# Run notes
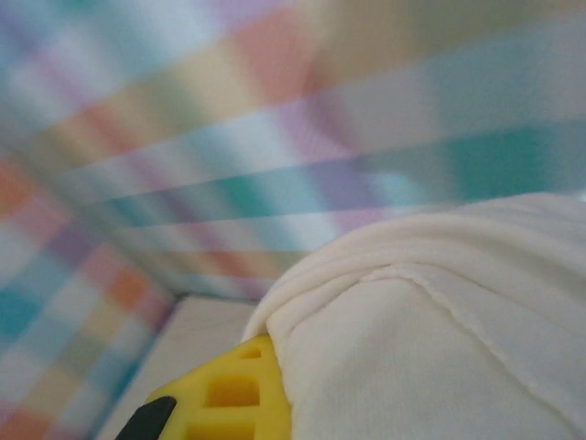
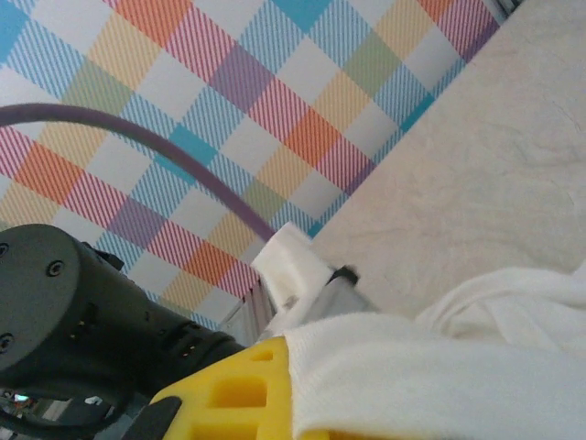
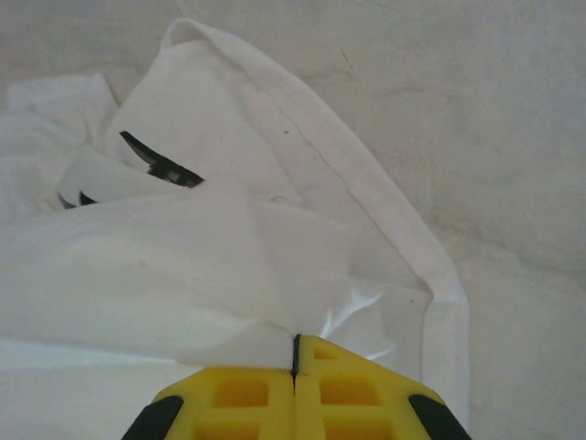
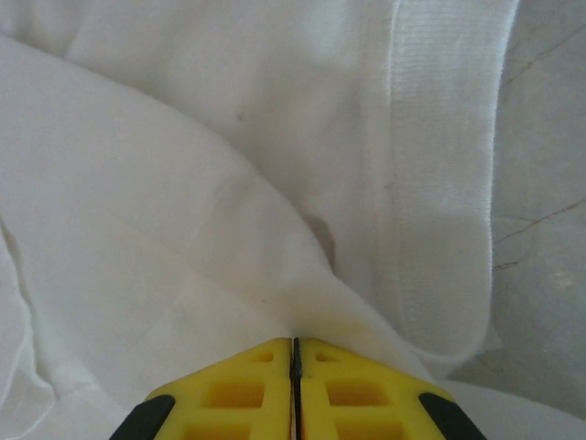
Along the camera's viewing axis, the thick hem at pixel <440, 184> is 8.5 centimetres out.
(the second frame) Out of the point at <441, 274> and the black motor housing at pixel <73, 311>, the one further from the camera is the point at <441, 274>.
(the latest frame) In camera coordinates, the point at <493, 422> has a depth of 9.4 centimetres.
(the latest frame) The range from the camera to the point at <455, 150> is 8.2 centimetres.
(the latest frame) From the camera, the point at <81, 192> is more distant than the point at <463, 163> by 3.8 centimetres.
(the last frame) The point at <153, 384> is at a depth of 12.6 centimetres.
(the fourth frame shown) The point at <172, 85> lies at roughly 10.4 centimetres from the camera.
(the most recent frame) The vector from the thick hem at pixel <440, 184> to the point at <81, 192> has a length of 11.1 centimetres.
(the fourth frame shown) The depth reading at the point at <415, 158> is 8.6 centimetres.
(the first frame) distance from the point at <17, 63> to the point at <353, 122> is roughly 50.7 centimetres
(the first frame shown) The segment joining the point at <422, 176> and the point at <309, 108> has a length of 14.6 centimetres.
